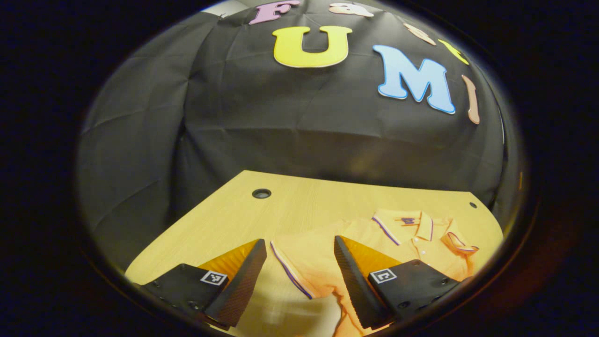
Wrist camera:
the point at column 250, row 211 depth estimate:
0.36 m
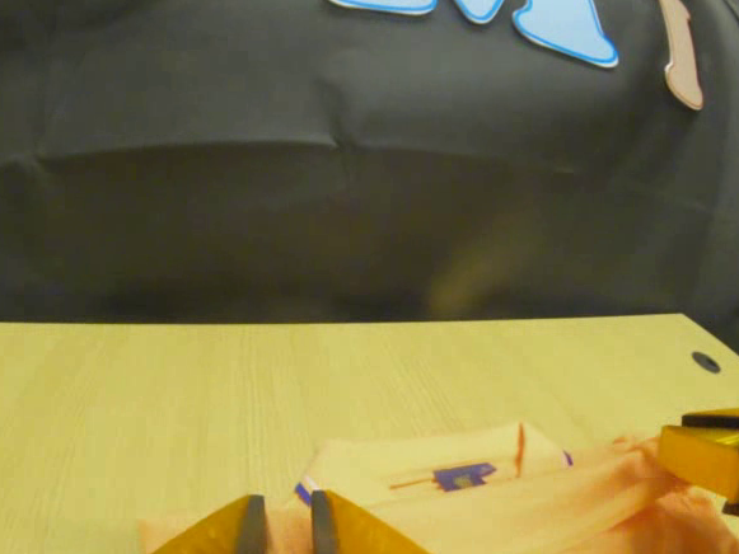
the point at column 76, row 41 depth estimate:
0.28 m
